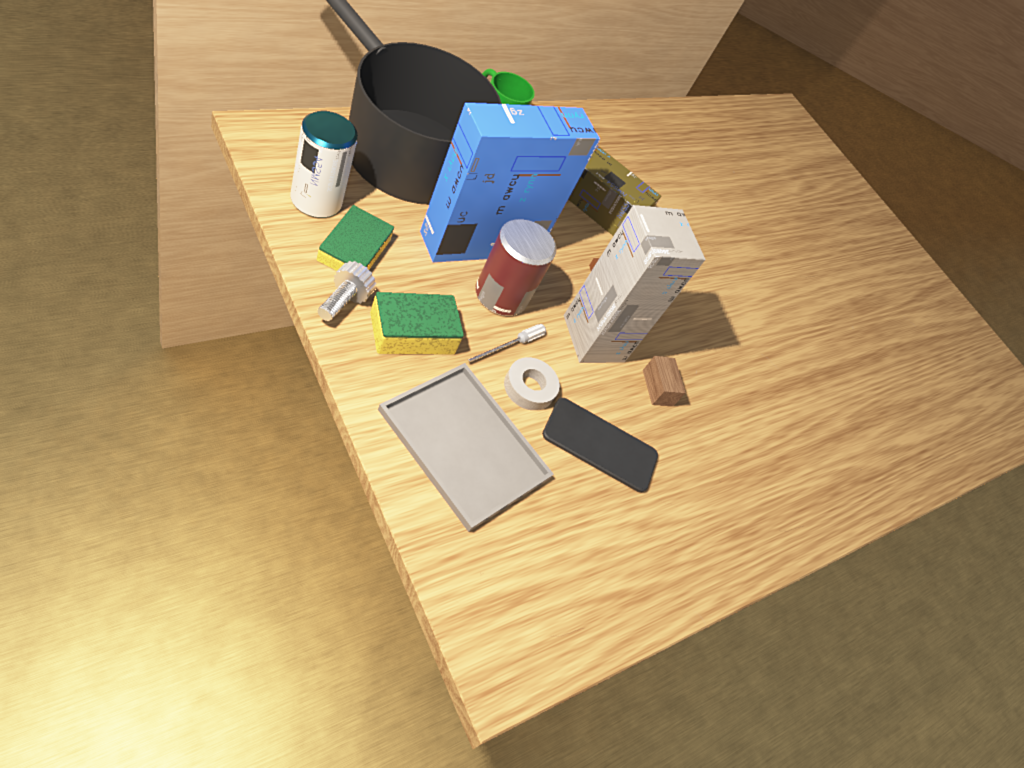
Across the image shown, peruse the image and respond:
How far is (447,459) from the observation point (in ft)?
2.871

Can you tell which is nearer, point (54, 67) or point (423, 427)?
point (423, 427)

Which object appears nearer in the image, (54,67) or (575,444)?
(575,444)

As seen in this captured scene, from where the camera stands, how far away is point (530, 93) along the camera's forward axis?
3.908 ft

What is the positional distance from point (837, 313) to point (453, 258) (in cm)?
65.7

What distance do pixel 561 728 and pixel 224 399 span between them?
1046 mm

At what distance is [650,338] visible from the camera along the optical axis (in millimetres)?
1098

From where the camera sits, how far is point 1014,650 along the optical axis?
7.250 ft

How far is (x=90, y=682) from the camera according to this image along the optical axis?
141.4 centimetres

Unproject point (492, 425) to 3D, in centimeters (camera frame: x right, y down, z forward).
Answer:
(-2.3, 4.9, 92.1)

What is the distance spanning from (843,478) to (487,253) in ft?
1.893

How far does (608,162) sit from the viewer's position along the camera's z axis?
1.182 metres

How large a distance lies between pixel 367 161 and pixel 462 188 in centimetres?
19.3

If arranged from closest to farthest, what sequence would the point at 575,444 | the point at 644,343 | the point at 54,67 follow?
the point at 575,444 → the point at 644,343 → the point at 54,67

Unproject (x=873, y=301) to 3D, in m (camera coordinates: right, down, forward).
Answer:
(0.616, -0.141, 1.335)

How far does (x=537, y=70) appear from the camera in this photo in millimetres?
1615

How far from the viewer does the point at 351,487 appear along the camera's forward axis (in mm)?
1796
